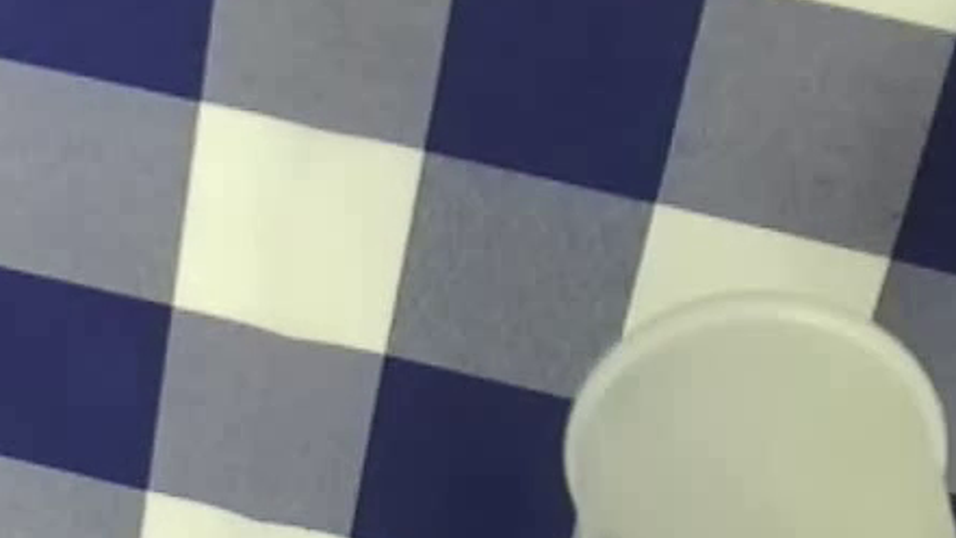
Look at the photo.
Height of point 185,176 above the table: 0 millimetres.
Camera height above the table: 289 millimetres.
